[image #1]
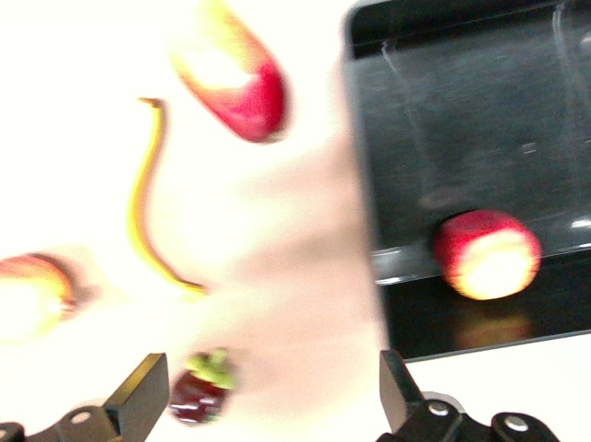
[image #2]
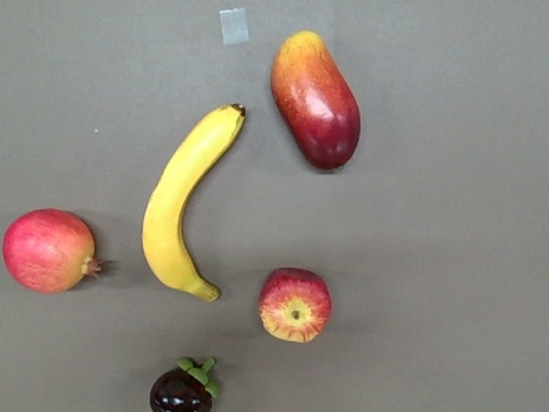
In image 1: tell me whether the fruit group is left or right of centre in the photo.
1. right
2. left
2. left
